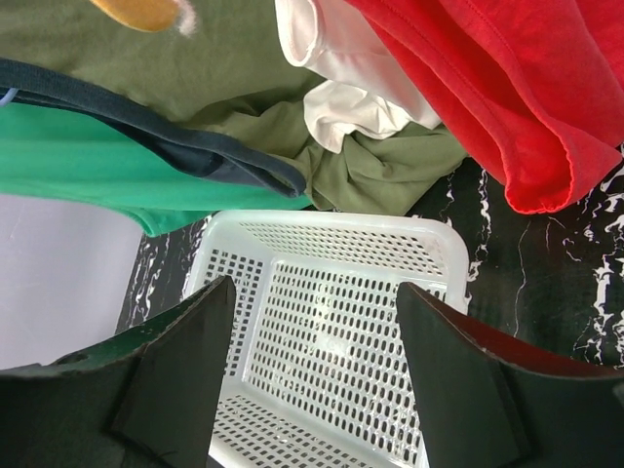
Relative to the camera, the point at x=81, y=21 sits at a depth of 0.219m.
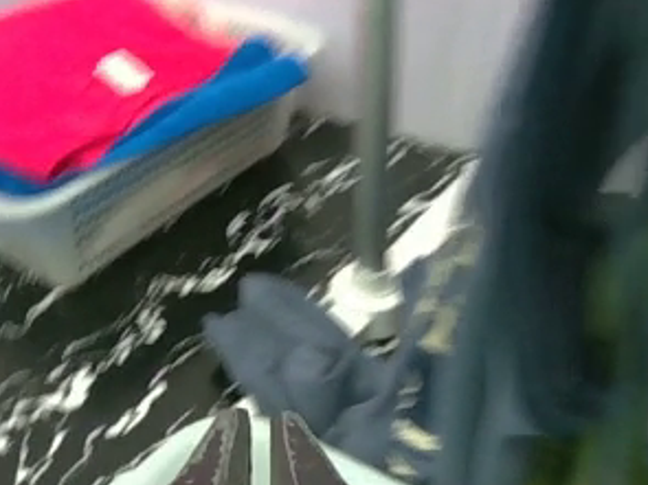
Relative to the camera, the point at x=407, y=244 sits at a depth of 0.669m.
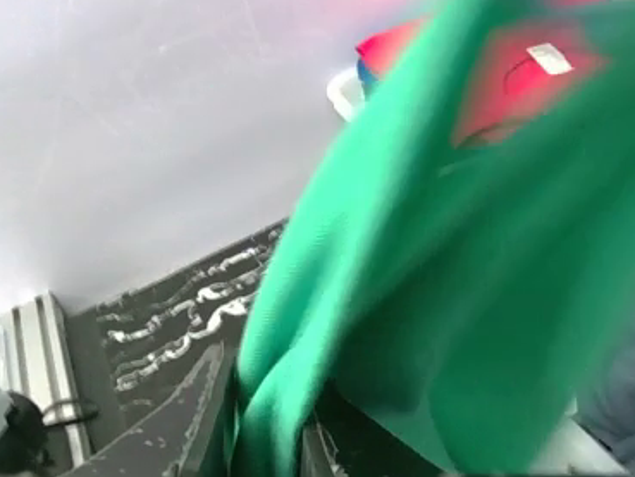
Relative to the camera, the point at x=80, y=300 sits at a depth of 0.798m.
